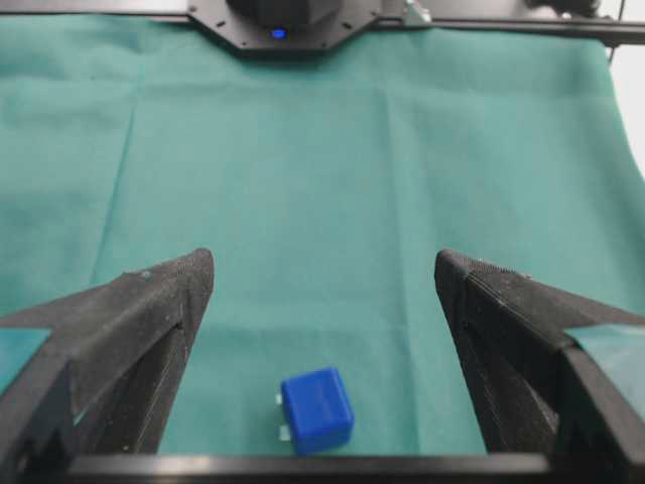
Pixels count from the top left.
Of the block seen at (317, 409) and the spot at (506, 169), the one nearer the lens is the block seen at (317, 409).
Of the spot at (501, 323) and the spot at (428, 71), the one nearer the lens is the spot at (501, 323).
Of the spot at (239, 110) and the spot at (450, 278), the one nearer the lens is the spot at (450, 278).
